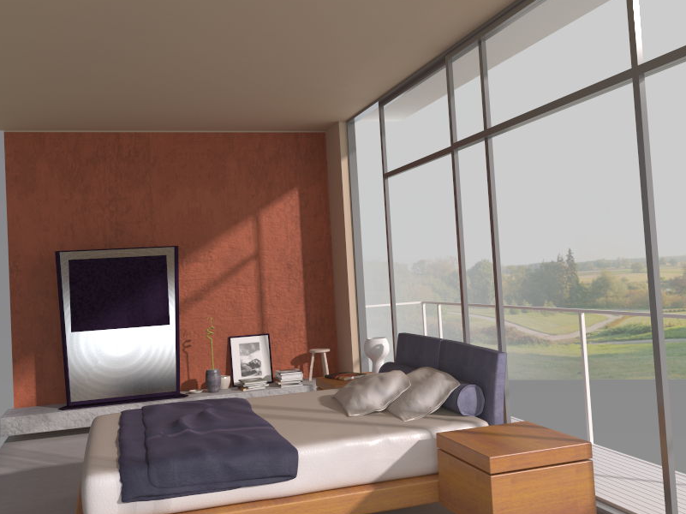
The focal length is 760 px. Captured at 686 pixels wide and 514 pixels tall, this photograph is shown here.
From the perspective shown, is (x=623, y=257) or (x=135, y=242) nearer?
(x=135, y=242)

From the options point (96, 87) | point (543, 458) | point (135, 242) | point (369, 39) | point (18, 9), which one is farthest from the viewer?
point (135, 242)

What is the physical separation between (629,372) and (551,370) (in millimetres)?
2317

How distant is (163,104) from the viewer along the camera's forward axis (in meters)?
7.24

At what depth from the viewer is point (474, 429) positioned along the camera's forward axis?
419 cm

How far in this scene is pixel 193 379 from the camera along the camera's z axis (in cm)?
849

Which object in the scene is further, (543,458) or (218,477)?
(218,477)

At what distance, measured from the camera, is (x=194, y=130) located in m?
8.58

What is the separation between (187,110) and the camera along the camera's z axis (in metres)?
7.52

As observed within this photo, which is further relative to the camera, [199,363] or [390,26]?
[199,363]

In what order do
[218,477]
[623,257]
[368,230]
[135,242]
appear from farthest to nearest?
[368,230], [623,257], [135,242], [218,477]

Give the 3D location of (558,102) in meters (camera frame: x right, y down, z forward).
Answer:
(1.28, -0.92, 4.46)

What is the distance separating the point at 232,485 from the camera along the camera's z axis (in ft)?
12.9

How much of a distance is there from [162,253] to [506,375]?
164 inches

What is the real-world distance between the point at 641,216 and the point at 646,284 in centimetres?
210

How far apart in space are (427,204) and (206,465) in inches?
875

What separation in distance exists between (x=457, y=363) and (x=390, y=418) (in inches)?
25.6

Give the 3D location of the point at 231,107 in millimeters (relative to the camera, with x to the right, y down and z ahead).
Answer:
(-1101, -1479, 7507)

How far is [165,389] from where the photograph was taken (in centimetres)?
793

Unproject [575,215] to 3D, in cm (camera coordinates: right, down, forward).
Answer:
(735, -131, 2373)

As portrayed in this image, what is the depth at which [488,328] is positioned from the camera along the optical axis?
24843mm

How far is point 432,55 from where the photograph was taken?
601cm

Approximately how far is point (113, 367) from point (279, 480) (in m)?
4.32
